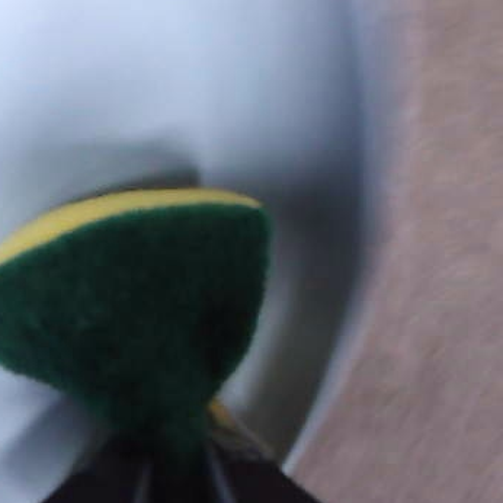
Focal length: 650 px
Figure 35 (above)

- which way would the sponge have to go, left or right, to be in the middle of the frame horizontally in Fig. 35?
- Right
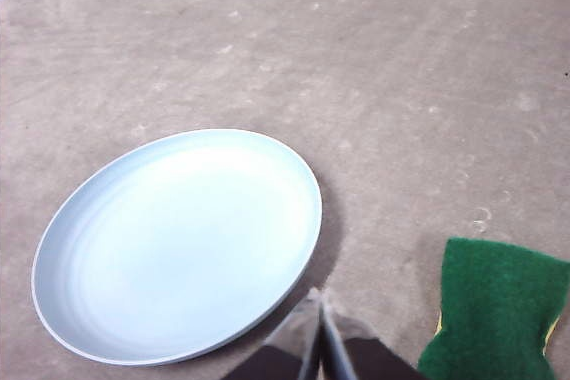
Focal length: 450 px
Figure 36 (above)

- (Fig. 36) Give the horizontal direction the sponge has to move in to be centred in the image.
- Left
